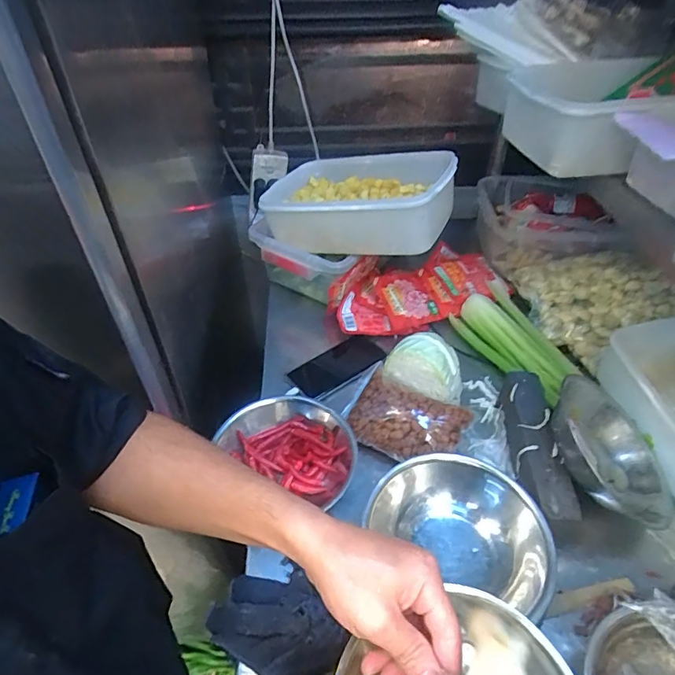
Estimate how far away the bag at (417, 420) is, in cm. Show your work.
Endpoints: (356, 400), (455, 446)
True size ≈ 14.9 cm
Size in pixels = √((455 − 356)² + (446 − 400)²) = 109 px
Focal length ≈ 460 px
Distance = focal length × true size / size in pixels = 460 × 14.9 / 109 = 62.9 cm
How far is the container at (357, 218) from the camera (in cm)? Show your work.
Endpoints: (258, 209), (454, 199)
True size ≈ 35.5 cm
Size in pixels = √((454 − 258)² + (209 − 199)²) = 196 px
Distance = focal length × true size / size in pixels = 460 × 35.5 / 196 = 83.3 cm
